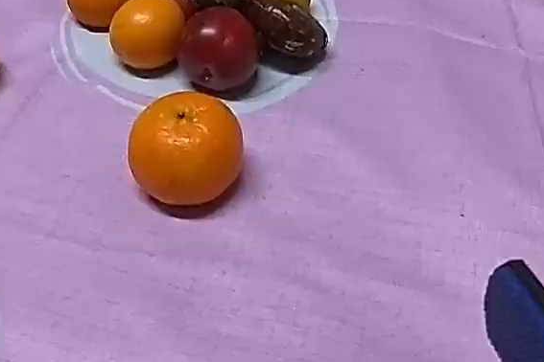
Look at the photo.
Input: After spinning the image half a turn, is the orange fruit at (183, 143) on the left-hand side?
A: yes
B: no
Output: B
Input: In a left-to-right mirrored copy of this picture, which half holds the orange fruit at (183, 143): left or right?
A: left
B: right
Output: B
